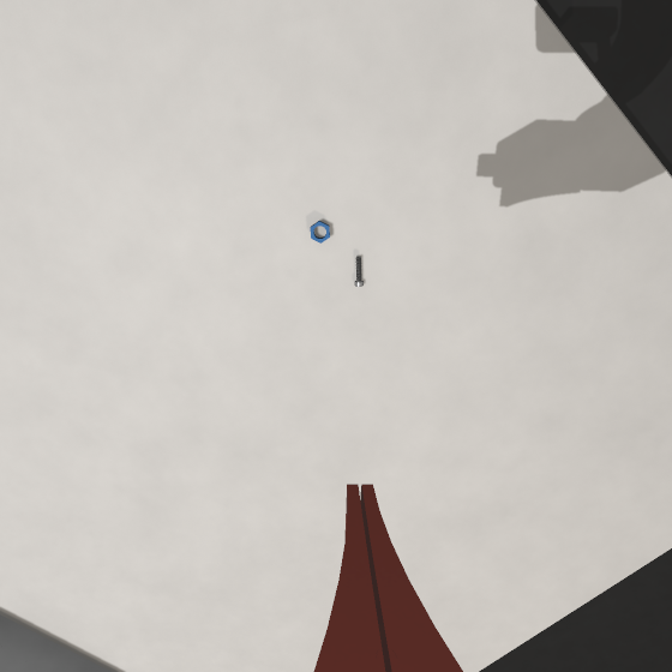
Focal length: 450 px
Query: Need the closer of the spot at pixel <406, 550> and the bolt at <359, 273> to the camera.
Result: The nearer one is the bolt at <359, 273>.
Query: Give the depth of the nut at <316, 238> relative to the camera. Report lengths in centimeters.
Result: Around 38.0 cm.
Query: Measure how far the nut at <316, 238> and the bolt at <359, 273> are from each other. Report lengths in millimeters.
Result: Just about 49 mm.
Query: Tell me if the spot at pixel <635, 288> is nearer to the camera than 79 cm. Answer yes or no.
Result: yes
